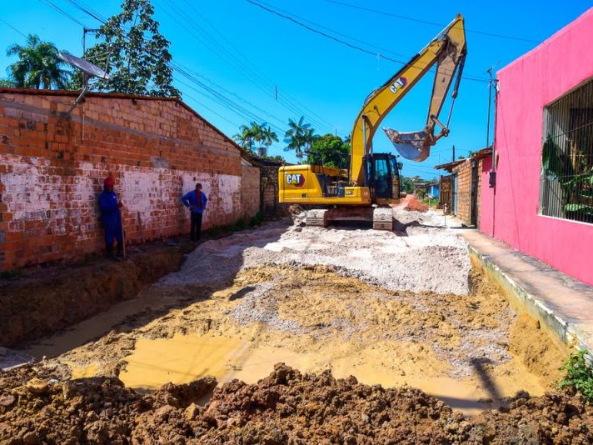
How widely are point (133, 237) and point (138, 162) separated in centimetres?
179

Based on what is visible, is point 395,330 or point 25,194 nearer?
point 395,330

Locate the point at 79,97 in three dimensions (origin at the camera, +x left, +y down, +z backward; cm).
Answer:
(392, -225, -758)

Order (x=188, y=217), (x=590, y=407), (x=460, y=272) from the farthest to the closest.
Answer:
(x=188, y=217)
(x=460, y=272)
(x=590, y=407)

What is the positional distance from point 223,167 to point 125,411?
11984mm

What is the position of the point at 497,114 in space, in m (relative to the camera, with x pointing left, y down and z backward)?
(-4.69, -2.52, -10.12)

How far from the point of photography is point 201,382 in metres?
4.02

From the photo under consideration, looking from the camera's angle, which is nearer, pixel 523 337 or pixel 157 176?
pixel 523 337

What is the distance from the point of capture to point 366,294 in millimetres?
7172

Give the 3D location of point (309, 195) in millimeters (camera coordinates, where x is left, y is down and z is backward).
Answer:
(-423, -900, -14178)

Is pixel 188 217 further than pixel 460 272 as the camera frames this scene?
Yes

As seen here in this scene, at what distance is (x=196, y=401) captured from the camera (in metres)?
3.90

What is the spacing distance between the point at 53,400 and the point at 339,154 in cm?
3663

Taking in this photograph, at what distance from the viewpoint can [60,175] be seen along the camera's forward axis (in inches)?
297

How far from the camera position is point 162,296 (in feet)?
25.4

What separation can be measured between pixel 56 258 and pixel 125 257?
1304 mm

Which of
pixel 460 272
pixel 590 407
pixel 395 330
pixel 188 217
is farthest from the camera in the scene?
pixel 188 217

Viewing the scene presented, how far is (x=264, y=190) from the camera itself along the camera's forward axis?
19.7 m

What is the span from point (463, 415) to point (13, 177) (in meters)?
6.98

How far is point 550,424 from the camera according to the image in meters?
2.94

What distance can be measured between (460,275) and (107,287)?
6413mm

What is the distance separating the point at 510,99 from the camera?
895cm

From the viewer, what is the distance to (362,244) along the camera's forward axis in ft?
35.1
